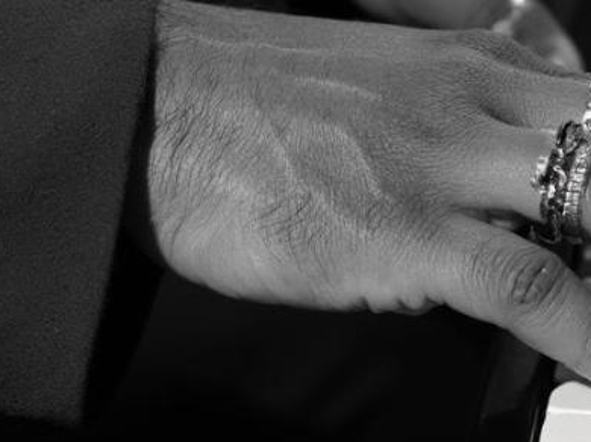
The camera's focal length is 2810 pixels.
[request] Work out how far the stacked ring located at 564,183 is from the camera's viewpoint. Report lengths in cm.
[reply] 50.9
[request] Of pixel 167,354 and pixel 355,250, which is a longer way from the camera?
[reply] pixel 167,354
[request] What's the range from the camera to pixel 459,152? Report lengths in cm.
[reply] 51.4
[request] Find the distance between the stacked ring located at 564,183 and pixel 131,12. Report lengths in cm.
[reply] 8.6
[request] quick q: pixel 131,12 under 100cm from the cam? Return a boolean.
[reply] True
